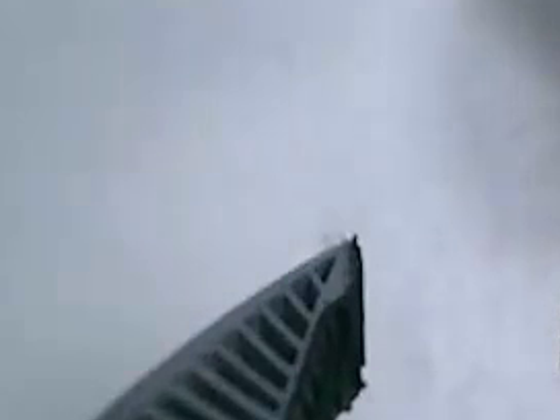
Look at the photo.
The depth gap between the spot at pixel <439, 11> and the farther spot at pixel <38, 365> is 6 centimeters.
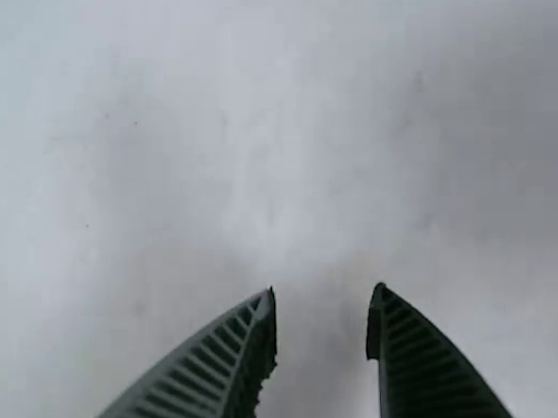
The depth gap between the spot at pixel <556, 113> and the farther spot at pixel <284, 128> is 3 centimeters.
